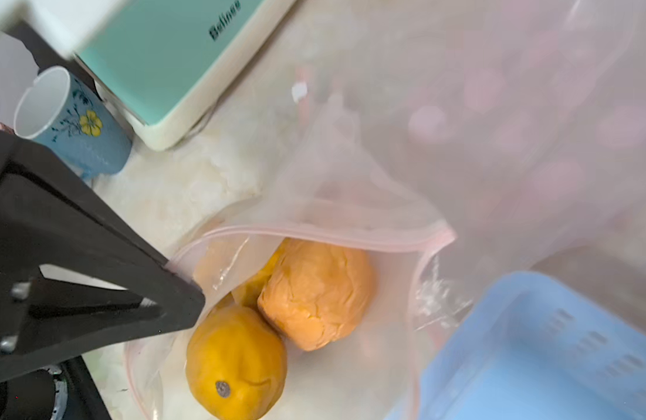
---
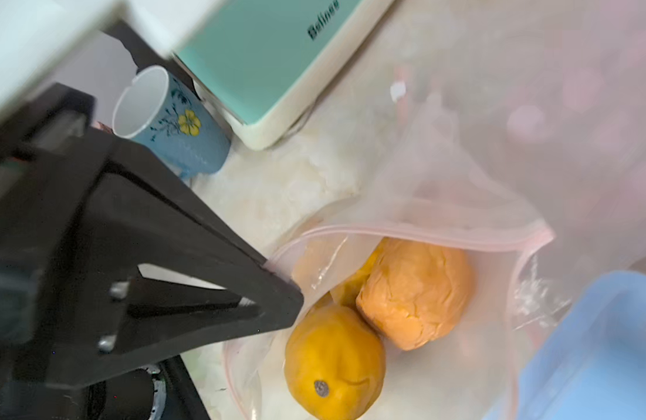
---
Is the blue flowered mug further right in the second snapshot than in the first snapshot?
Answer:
yes
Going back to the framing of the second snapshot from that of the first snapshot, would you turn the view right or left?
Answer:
left
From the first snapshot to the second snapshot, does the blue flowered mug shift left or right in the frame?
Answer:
right
